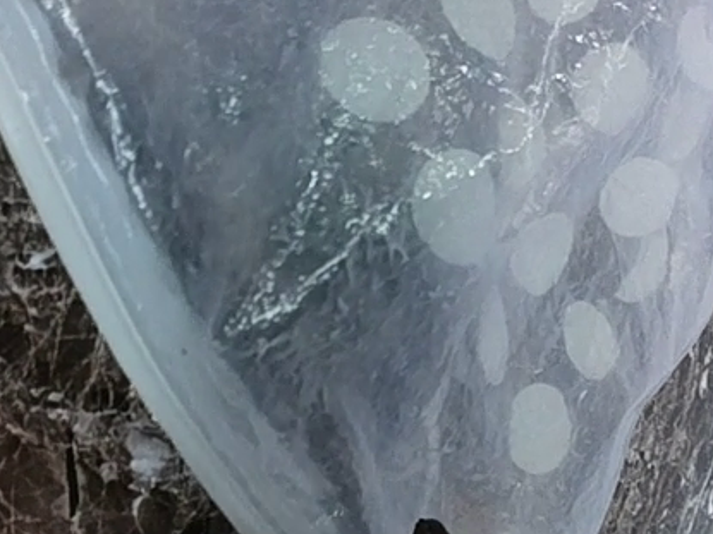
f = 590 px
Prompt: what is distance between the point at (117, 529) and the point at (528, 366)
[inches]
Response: It's about 5.3 inches.

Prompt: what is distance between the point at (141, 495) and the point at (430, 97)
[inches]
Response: It's about 5.0 inches.

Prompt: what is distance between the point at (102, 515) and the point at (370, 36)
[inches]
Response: It's about 5.4 inches.

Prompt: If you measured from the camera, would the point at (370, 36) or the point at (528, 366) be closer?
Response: Going with the point at (370, 36).

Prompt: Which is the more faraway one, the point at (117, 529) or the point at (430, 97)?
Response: The point at (430, 97) is the more distant one.

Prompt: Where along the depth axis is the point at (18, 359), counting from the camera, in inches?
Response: The depth is 4.2 inches.

